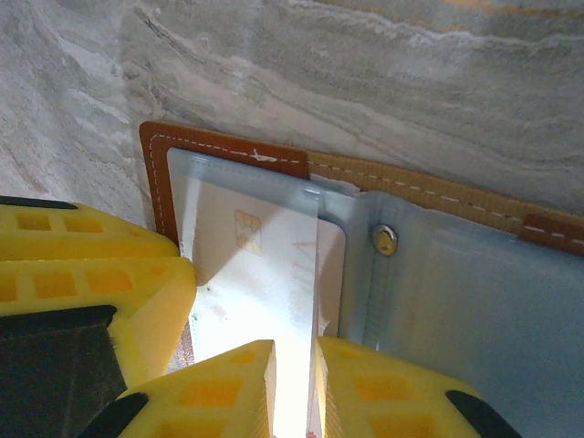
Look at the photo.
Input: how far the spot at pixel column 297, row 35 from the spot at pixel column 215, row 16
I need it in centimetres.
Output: 2.3
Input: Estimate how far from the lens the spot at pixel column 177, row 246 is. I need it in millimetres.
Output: 119
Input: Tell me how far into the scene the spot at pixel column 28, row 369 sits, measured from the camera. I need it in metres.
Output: 0.069
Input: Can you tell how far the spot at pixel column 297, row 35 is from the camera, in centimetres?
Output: 7.3
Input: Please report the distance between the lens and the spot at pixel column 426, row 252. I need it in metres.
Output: 0.070
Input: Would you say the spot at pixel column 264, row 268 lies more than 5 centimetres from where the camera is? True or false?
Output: True.
